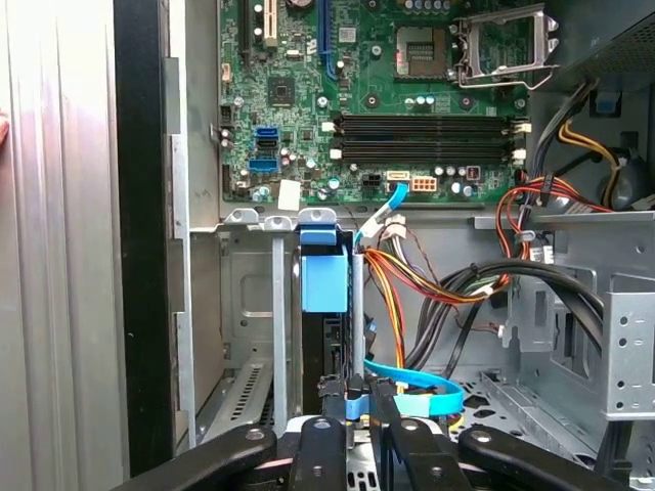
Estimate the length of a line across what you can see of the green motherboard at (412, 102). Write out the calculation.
Real size ≈ 24.6 cm
Opposite edges: (221, 102), (526, 102)
Size in the image = 526 - 221 = 305 px
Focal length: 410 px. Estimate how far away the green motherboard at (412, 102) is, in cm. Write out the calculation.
Depth = focal length × real size / size in the image = 410 × 24.6 / 305 = 33.1 cm
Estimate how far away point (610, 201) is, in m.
0.313
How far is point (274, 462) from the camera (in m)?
0.102
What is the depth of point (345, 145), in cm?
32.0
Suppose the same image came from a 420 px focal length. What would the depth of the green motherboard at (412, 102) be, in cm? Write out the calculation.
Depth = focal length × real size / size in the image = 420 × 24.6 / 305 = 33.9 cm
